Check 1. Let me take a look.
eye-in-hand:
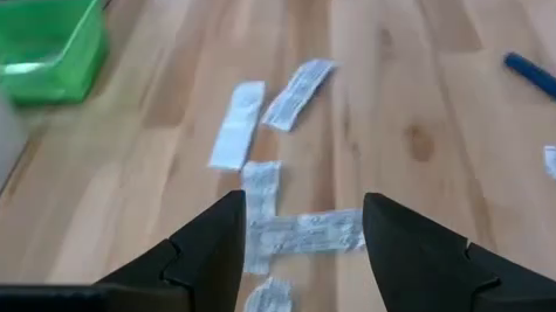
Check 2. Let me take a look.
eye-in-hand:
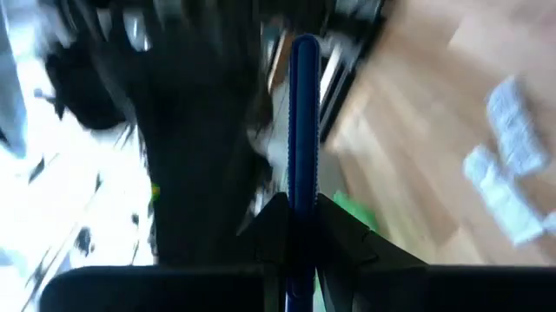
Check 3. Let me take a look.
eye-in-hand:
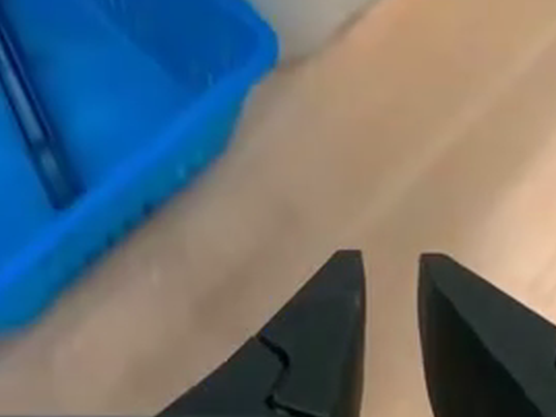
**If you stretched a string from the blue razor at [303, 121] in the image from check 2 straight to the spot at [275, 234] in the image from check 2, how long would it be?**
About 3.4 centimeters.

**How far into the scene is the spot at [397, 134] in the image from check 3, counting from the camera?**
About 21.7 centimeters.

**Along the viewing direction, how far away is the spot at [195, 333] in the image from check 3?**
About 20.0 centimeters.

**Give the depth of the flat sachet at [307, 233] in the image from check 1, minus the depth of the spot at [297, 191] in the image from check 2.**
17.2 centimeters.

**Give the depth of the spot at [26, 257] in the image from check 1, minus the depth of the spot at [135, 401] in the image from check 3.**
8.2 centimeters.

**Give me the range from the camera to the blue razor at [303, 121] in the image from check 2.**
About 8.4 centimeters.

